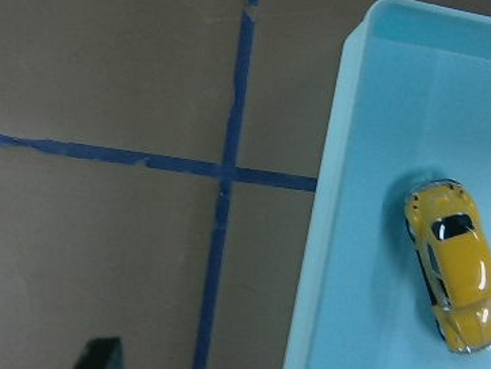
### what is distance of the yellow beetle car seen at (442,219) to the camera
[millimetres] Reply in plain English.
The yellow beetle car seen at (442,219) has a depth from the camera of 422 mm.

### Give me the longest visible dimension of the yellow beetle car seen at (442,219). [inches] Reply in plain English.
The span of the yellow beetle car seen at (442,219) along its longest direction is 4.7 in.

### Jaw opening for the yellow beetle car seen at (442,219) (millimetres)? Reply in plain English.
To fit around the yellow beetle car seen at (442,219), the fingers should spread 48 mm.

